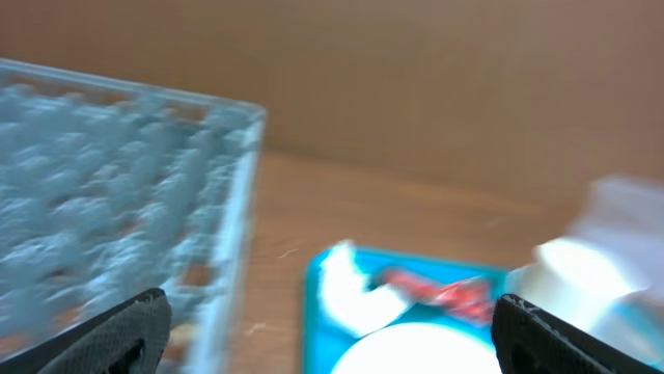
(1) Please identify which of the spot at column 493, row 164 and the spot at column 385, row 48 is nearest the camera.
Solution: Depth-wise, of the spot at column 493, row 164 and the spot at column 385, row 48, the nearer is the spot at column 385, row 48.
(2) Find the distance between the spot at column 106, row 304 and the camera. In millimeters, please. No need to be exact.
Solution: The image puts the spot at column 106, row 304 at a depth of 256mm.
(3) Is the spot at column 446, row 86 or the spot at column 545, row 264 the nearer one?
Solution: Of the spot at column 446, row 86 and the spot at column 545, row 264, the camera is closer to the spot at column 545, row 264.
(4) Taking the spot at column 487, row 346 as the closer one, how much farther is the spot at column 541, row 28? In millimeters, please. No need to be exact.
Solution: The depth of the spot at column 541, row 28 exceeds that of the spot at column 487, row 346 by 218mm.
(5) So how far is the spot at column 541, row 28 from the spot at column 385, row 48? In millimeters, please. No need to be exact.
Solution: distance from the spot at column 541, row 28 to the spot at column 385, row 48 is roughly 253mm
